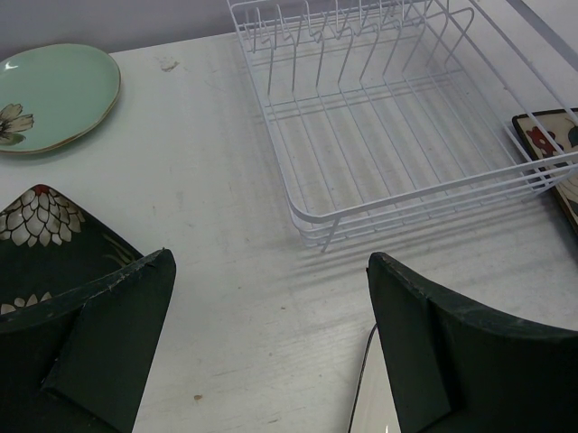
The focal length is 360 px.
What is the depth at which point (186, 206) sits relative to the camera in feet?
1.288

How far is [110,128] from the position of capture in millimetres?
450

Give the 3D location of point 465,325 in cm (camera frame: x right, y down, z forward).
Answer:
(3.7, 2.2, 7.2)

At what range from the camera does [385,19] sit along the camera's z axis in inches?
21.77

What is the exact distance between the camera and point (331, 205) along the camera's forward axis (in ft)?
1.277

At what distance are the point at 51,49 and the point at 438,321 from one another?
24.16 inches

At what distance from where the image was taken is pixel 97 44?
0.520 meters

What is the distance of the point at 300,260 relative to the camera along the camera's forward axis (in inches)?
14.16

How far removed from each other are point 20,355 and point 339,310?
0.966 ft

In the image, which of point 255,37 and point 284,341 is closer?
point 284,341

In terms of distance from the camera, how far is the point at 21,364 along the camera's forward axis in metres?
0.065

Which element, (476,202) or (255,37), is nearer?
(476,202)

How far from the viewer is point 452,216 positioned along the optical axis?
38.2 cm

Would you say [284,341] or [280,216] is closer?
[284,341]

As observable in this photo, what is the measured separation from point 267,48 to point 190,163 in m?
0.229

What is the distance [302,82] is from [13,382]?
481 millimetres

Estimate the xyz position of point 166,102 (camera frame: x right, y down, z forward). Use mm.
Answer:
(-154, -157, 470)
